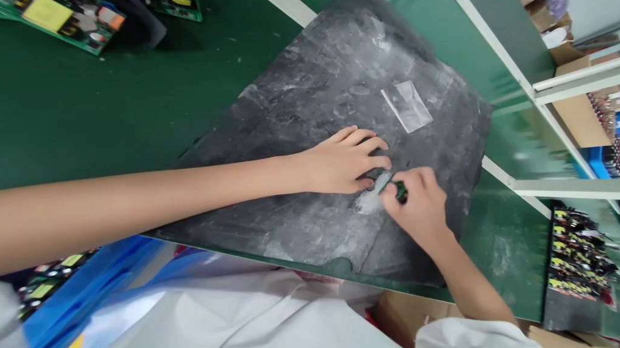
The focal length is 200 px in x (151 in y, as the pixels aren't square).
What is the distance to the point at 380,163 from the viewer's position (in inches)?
9.06

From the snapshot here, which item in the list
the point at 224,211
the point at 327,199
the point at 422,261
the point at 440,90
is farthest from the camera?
the point at 440,90

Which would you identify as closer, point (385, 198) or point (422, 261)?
point (385, 198)

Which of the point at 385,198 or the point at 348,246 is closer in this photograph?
the point at 385,198

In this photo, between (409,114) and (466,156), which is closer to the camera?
(409,114)

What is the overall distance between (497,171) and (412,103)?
325mm

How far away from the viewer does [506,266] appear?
1.233ft

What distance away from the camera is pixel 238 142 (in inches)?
8.90

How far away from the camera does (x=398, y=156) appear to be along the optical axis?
0.291 metres

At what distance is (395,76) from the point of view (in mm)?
301

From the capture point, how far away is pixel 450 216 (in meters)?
0.317

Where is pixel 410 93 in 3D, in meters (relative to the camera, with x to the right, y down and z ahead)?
(0.165, -0.179, 0.300)

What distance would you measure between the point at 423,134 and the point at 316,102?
0.651 ft

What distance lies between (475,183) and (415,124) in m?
0.220

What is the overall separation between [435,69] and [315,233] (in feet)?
1.465

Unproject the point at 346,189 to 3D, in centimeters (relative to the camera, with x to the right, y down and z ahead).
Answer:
(3.9, 2.2, 21.2)

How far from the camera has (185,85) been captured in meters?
0.221

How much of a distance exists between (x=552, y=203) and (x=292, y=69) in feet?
2.902

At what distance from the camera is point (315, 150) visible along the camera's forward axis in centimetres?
21.2

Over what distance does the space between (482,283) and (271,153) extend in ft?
1.154

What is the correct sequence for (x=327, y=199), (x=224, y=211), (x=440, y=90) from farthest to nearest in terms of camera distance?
1. (x=440, y=90)
2. (x=327, y=199)
3. (x=224, y=211)

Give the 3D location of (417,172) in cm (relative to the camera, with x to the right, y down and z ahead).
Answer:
(12.7, -0.3, 21.5)

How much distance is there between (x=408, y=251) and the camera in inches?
10.92
